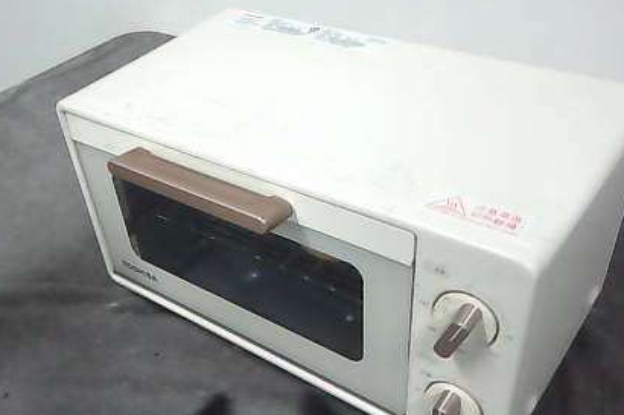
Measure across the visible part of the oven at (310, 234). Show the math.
Real size ≈ 26.9 cm
Endpoints: (250, 350), (410, 44)
Size in the image = √((410 − 250)² + (350 − 44)²) = 345 px
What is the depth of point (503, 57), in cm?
79.5
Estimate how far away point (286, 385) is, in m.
0.54
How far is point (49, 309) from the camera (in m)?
0.63
